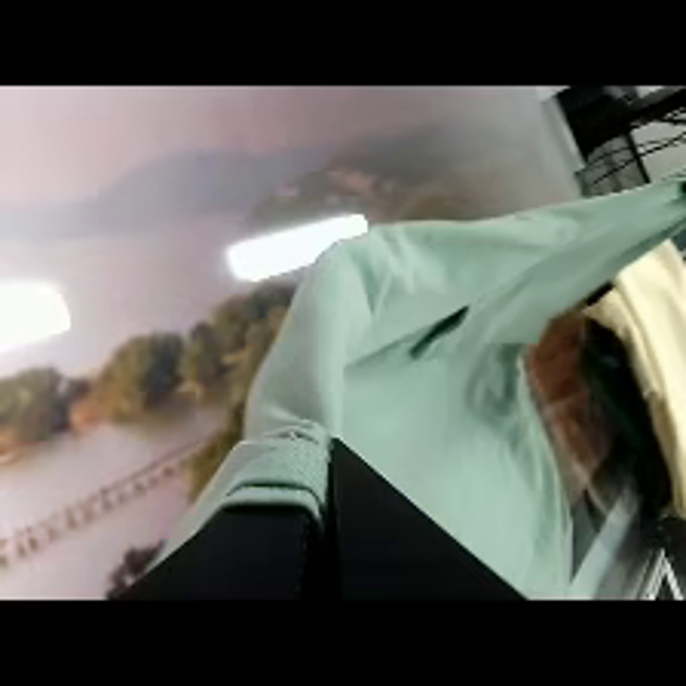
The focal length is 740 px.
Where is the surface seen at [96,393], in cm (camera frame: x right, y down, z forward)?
(-11.7, 2.0, 38.7)

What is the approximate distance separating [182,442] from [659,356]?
2.276 ft

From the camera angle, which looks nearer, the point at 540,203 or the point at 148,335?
the point at 148,335

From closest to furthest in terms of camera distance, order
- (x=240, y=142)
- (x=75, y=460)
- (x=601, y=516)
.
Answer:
(x=75, y=460), (x=240, y=142), (x=601, y=516)

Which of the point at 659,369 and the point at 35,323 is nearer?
the point at 35,323

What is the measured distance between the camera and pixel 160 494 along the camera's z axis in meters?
0.400

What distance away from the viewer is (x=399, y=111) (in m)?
0.718

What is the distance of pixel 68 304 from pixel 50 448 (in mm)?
78

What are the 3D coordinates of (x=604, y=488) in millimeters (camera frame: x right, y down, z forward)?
(347, 163, 895)

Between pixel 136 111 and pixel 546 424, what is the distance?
1.839 feet

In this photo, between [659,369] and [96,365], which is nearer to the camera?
[96,365]

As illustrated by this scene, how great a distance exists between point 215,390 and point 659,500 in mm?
748

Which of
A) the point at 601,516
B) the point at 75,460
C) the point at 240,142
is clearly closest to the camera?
the point at 75,460

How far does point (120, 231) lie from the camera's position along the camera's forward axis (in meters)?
0.430

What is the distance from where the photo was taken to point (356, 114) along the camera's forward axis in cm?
65.8

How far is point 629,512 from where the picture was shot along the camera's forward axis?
2.998 ft

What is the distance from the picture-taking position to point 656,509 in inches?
38.13

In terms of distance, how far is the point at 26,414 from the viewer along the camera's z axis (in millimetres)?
354

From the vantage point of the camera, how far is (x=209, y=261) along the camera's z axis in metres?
0.475

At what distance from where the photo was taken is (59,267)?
392 millimetres

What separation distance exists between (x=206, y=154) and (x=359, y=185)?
171mm

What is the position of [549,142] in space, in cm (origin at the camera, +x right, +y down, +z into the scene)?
(31.7, -29.3, 101.4)

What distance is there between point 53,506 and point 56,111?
222 millimetres
